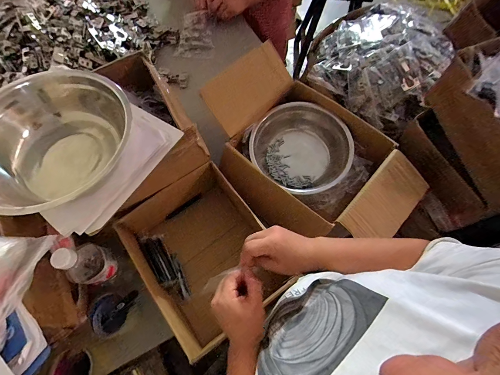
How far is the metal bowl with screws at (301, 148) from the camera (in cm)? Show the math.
Opposite edges: (248, 147), (354, 147)
Physical size ~ 28.8 cm
Size in pixels = 354 - 248 = 106 px
Focal length ~ 260 px
Depth = focal length * physical size / size in pixels = 260 * 28.8 / 106 = 70.6 cm
